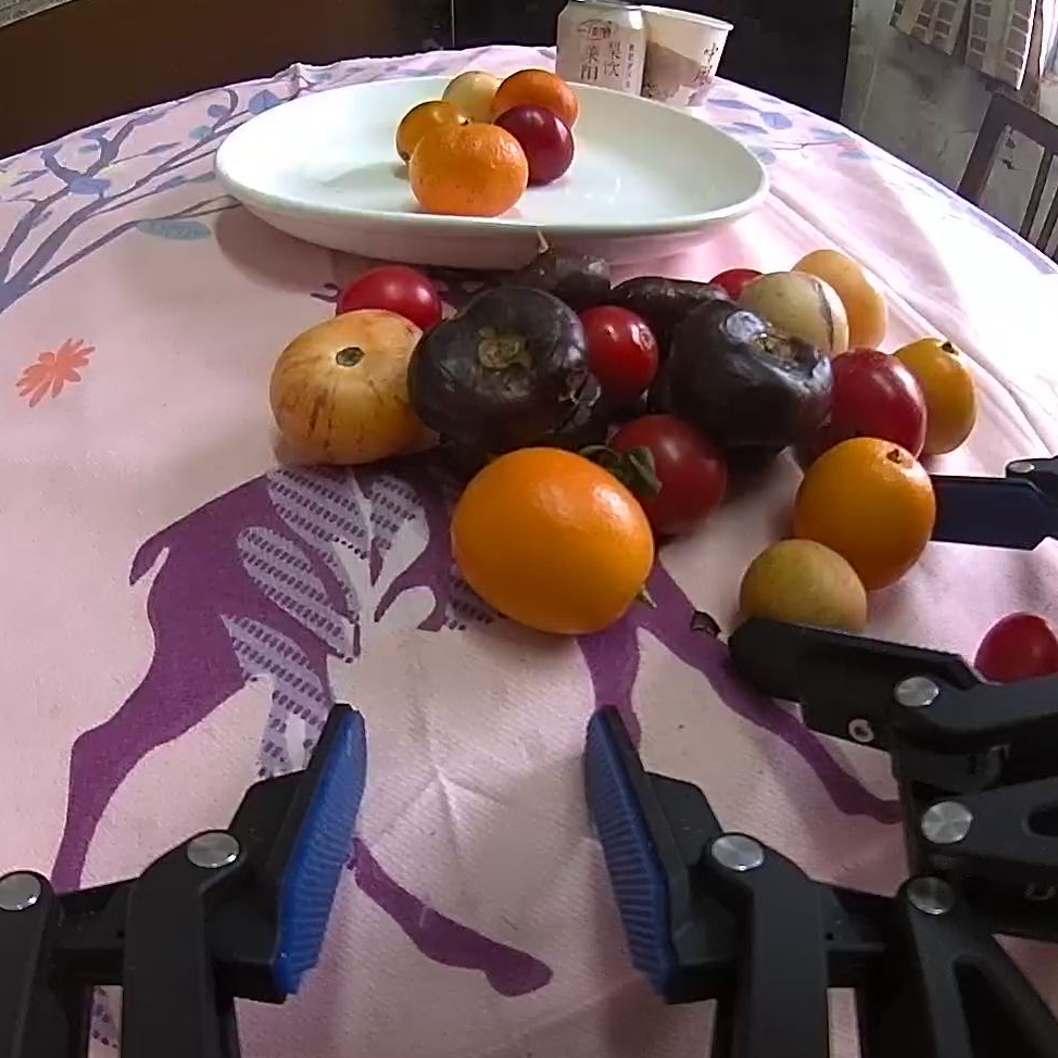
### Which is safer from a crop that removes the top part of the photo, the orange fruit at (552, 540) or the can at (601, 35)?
the orange fruit

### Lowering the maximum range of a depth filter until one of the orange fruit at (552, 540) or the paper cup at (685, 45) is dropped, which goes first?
the paper cup

